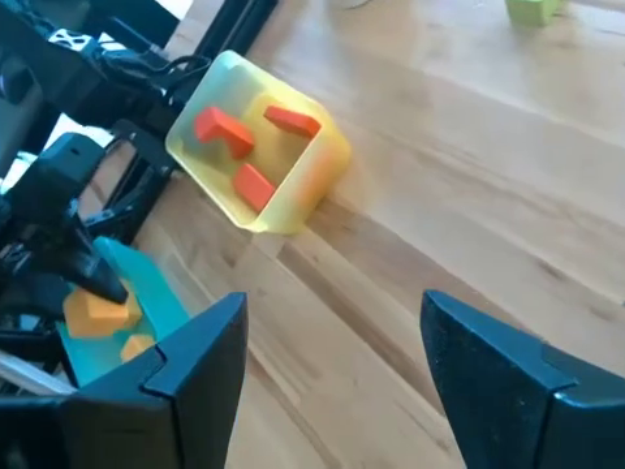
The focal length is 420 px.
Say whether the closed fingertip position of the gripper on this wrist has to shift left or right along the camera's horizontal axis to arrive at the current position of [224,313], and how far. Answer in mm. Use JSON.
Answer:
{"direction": "left", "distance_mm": 26}

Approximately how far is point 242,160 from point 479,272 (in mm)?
286

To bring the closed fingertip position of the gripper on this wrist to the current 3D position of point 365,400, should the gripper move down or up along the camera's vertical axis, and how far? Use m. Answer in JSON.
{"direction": "down", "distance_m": 0.116}

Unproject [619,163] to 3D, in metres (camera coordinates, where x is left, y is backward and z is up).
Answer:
(-0.206, -0.289, 0.048)

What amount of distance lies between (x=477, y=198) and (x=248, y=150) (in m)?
0.258

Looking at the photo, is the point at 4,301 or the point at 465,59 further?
the point at 465,59

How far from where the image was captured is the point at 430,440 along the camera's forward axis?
0.310 meters

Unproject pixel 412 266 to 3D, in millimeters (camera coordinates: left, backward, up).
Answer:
(-81, -349, -26)

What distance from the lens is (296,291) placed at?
15.94 inches

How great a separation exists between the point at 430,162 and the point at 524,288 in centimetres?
12.7

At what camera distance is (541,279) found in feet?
0.977

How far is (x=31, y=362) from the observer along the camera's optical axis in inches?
21.59

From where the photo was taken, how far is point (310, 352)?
1.249 feet

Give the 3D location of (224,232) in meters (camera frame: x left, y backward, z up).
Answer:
(0.100, -0.478, 0.002)

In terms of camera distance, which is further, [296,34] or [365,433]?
[296,34]

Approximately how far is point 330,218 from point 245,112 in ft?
0.606

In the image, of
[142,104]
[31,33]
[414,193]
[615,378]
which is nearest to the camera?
[615,378]

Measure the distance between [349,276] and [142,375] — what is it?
32.1cm

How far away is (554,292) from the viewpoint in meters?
0.292

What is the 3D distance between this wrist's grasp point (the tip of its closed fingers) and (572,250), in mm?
249

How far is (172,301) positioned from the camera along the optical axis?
474 millimetres

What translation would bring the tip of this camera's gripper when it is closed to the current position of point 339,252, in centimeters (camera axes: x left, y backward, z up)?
(-1.8, -28.1, 0.3)

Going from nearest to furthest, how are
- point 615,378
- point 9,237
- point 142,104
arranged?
point 615,378, point 9,237, point 142,104

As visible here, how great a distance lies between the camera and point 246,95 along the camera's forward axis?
0.486 meters

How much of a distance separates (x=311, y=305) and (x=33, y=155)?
2.209 ft

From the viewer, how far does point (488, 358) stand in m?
0.075

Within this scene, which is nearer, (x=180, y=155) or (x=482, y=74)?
(x=482, y=74)
